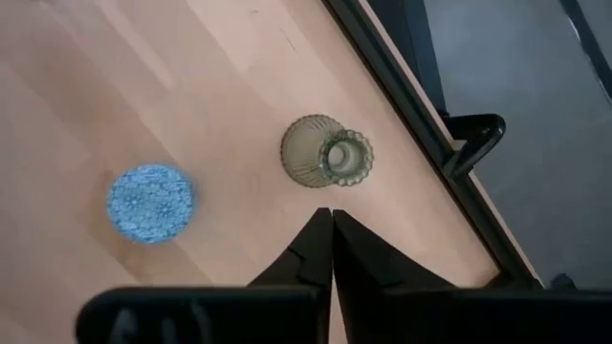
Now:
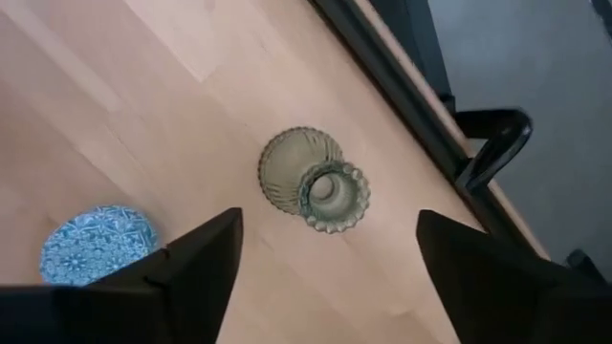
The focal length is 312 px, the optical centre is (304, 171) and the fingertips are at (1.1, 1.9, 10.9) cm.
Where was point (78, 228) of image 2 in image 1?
[140, 175]
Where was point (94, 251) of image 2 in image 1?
[149, 195]
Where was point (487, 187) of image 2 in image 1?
[468, 177]
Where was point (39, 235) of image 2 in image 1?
[99, 184]
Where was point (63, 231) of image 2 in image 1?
[128, 176]
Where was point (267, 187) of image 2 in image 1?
[287, 162]
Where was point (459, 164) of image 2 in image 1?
[445, 155]
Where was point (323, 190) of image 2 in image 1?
[337, 159]
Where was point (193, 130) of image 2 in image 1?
[231, 110]
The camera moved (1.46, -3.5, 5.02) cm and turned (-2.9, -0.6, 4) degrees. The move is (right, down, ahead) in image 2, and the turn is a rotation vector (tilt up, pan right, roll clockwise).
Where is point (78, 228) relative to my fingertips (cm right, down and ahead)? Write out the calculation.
Match in image 1: (140, 175)
Lens distortion: small
With the camera's turn undone = (140, 175) rotated by (2.9, 0.6, -4) degrees = (144, 170)
Disparity in x = 144 - 78 = 66 px
Pixels from centre = 144 - 304 = -160 px
Depth = (focal length * move right - pixels from centre * move ahead) / disparity = (312 * 1.46 - (-160) * 5.02) / 66 = (455.52 - (-803.2)) / 66 = 1258.72 / 66 = 19.1 cm
Right of the camera ~ -14.0 cm
Down from the camera ~ 3.6 cm
From the fingertips = (right, down, depth) - fingertips = (-14.0, 3.6, 19.1) - (1.1, 1.9, 10.9) = (-15.1, 1.7, 8.2) cm
Between the fingers? no
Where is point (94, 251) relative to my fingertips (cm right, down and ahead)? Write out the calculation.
Match in image 1: (149, 195)
Lens distortion: small
With the camera's turn undone = (149, 195) rotated by (2.9, 0.6, -4) degrees = (155, 190)
Disparity in x = 155 - 94 = 61 px
Pixels from centre = 155 - 304 = -149 px
Depth = (focal length * move right - pixels from centre * move ahead) / disparity = (312 * 1.46 - (-149) * 5.02) / 61 = (455.52 - (-747.98)) / 61 = 1203.5 / 61 = 19.7 cm
Right of the camera ~ -13.4 cm
Down from the camera ~ 5.2 cm
From the fingertips = (right, down, depth) - fingertips = (-13.4, 5.2, 19.7) - (1.1, 1.9, 10.9) = (-14.5, 3.3, 8.8) cm
Between the fingers? no
